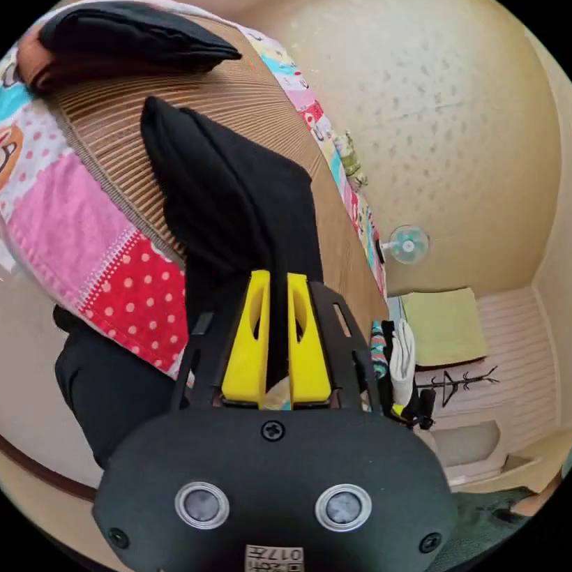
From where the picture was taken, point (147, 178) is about 0.22 metres away.
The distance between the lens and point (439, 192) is 1.59 metres.
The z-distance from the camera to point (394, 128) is 1.29 metres.
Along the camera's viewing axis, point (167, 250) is 0.24 metres out.
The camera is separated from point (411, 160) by 1.47 metres.
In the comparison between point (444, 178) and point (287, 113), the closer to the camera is point (287, 113).
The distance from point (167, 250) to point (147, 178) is 0.11 metres.
